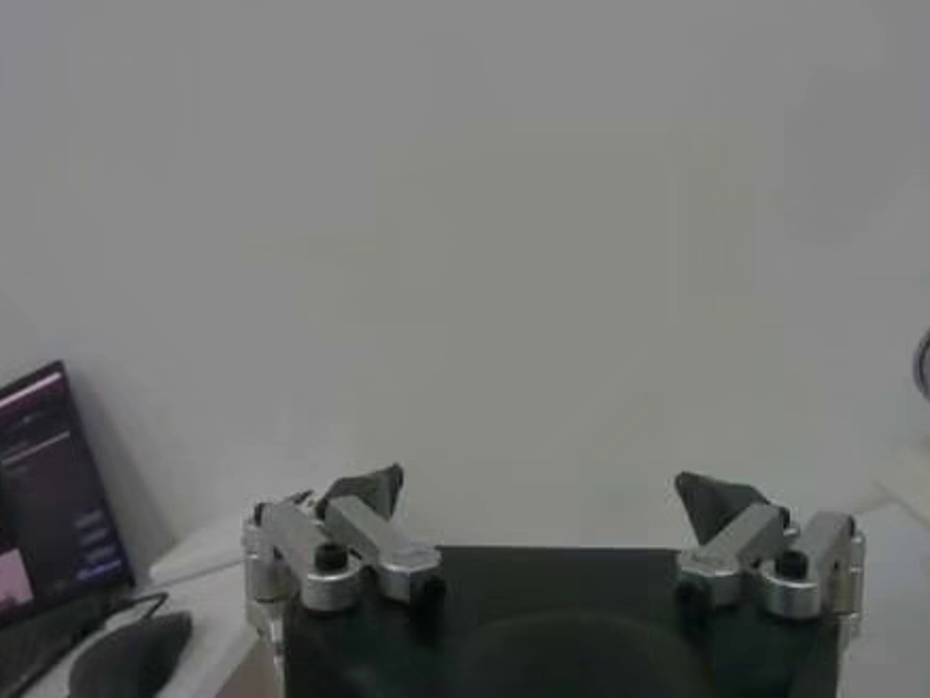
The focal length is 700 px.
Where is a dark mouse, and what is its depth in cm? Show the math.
Location: (126, 665)
Endpoints: (79, 655), (179, 655)
Apparent span = 179 - 79 = 100 px
Real span ≈ 6.6 cm
Distance from the camera = focal length * real span / apparent span = 700 * 6.6 / 100 = 46.2 cm
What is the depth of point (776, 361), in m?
0.635
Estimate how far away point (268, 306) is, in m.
0.706
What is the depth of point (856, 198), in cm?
60.0
